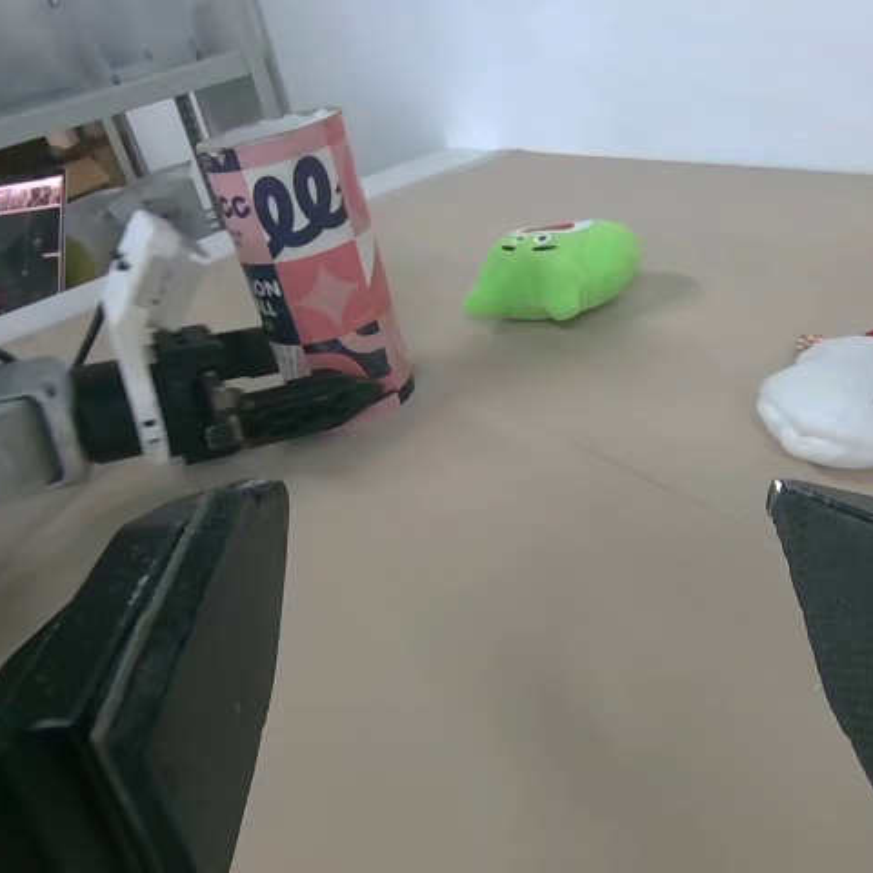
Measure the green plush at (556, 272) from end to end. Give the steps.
Actual size ≈ 10.0 cm
Edge pixels: (478, 283), (638, 261)
Apparent size = √((638 − 478)² + (283 − 261)²) = 162 px
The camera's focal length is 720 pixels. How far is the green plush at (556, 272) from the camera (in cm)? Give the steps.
Distance from the camera = focal length × actual size ÷ apparent size = 720 × 10.0 ÷ 162 = 44.4 cm
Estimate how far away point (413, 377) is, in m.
0.442
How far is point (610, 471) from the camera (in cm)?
32.5
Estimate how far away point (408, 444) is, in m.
0.379
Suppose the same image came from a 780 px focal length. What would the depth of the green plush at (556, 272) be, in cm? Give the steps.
Distance from the camera = focal length × actual size ÷ apparent size = 780 × 10.0 ÷ 162 = 48.1 cm
